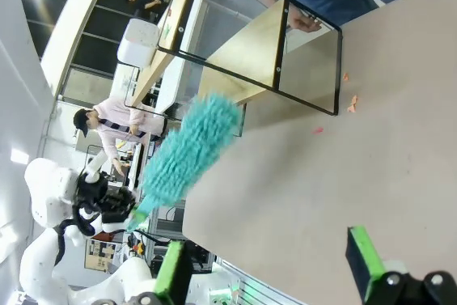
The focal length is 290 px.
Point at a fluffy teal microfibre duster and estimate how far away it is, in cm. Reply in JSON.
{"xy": [189, 150], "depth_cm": 55.7}
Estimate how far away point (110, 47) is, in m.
5.08
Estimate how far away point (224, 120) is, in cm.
53.7
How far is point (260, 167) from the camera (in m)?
0.76
